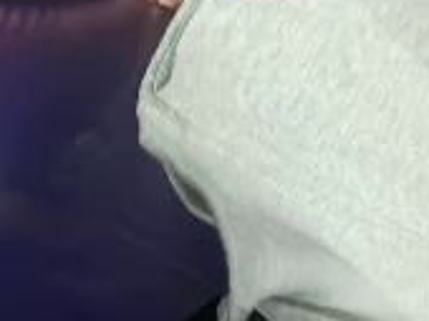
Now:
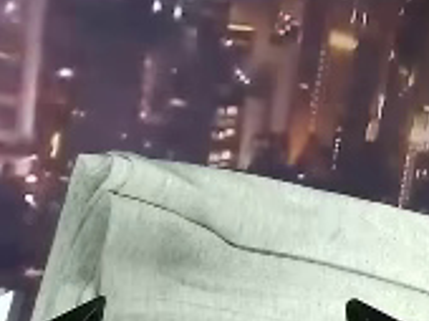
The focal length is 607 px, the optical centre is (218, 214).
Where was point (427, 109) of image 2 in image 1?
out of view
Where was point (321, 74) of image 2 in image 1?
out of view
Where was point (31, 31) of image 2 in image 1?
out of view
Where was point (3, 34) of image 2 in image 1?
out of view
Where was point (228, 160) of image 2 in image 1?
out of view
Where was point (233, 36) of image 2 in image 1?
out of view
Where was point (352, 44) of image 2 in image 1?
out of view
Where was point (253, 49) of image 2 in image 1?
out of view
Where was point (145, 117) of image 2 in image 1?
out of view
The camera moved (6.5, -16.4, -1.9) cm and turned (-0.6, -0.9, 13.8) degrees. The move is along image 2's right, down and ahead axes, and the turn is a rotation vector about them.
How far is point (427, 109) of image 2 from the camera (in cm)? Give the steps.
Same point in image 1: out of view, so can't triangulate
Estimated depth ≈ 37.0 cm
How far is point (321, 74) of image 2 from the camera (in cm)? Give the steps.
Same point in image 1: out of view, so can't triangulate
Estimated depth ≈ 33.8 cm
